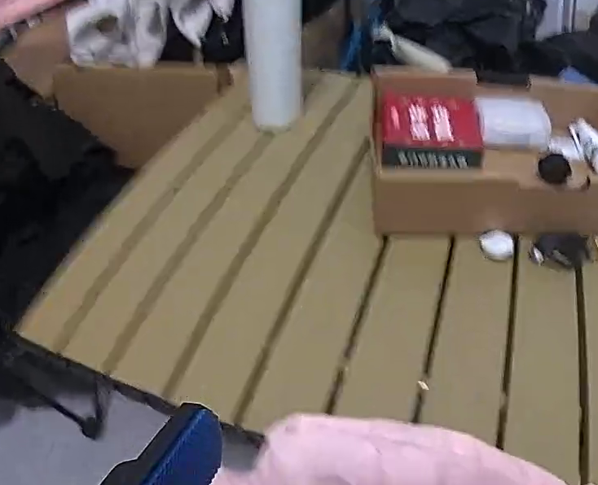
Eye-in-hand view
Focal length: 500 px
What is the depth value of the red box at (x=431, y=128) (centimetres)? 50.9
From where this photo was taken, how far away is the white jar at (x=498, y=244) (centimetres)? 41.4
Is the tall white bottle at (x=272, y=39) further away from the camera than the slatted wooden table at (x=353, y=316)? yes
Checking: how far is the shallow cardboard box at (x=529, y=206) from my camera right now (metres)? 0.402
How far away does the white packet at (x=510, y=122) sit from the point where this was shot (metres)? 0.511
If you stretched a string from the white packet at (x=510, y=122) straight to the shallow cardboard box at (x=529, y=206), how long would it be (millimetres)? 154
